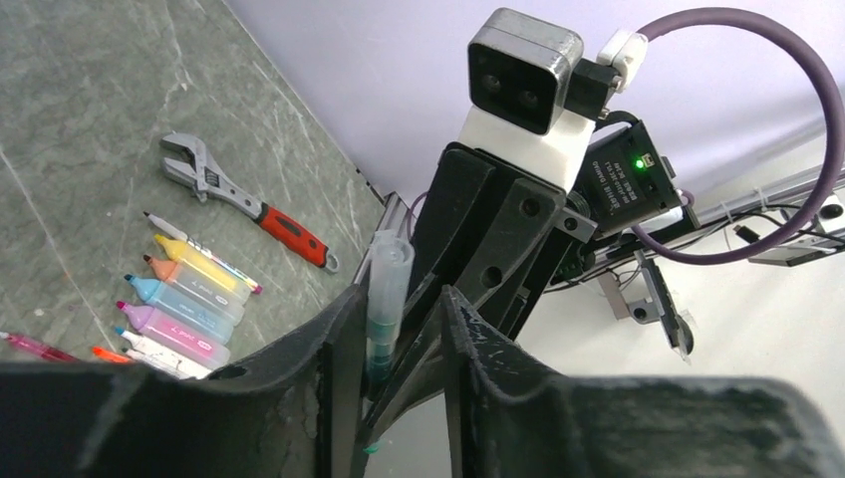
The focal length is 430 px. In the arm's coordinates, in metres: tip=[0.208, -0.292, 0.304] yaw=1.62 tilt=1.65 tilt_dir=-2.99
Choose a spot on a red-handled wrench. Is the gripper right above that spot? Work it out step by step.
Red-handled wrench: pixel (249, 204)
Going straight down, the gripper lands at: (50, 465)
Offset right in the picture ≈ 0.036 m
Offset up in the picture ≈ 0.289 m
Picture right, in the arm's axes = (cos(yaw), sin(yaw)) = (cos(1.62), sin(1.62)) = (-0.049, 0.999)
Picture up, in the arm's axes = (-sin(yaw), cos(yaw)) = (-0.999, -0.049)
Move = offset right × picture right + offset up × picture up = 0.036 × (-0.049, 0.999) + 0.289 × (-0.999, -0.049) = (-0.290, 0.022) m
New position = tip + move = (0.208, -0.292) + (-0.290, 0.022) = (-0.082, -0.270) m
Length of the move = √((-0.290)² + 0.022²) = 0.291 m
Lined up (within 0.02 m)? 0.291 ≥ 0.02, so no
